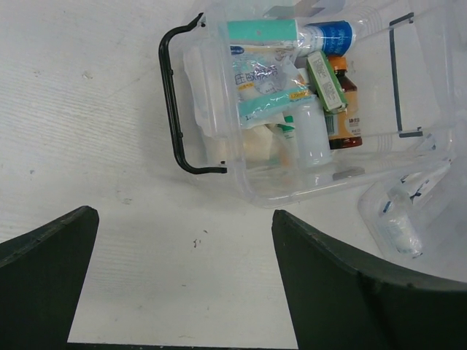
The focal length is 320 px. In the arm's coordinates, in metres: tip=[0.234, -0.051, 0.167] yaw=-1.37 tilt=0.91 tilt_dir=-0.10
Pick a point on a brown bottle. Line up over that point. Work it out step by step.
Brown bottle: at (342, 122)
Where the gripper would land: (130, 192)
Gap right in the image ≈ 0.214 m
Gap up in the image ≈ 0.073 m
Image right, in the arm's axes = (cos(yaw), sin(yaw)) = (cos(-1.37), sin(-1.37)) = (0.199, -0.980)
Image up, in the arm's axes = (-sin(yaw), cos(yaw)) = (0.980, 0.199)
Move = gap right × image right + gap up × image up = 0.214 × (0.199, -0.980) + 0.073 × (0.980, 0.199) = (0.114, -0.195) m
Target = tip + move = (0.234, -0.051) + (0.114, -0.195) = (0.348, -0.246) m
Distance to move = √(0.114² + (-0.195)²) = 0.226 m
Lined up to begin with (within 0.02 m)? 0.226 ≥ 0.02, so no
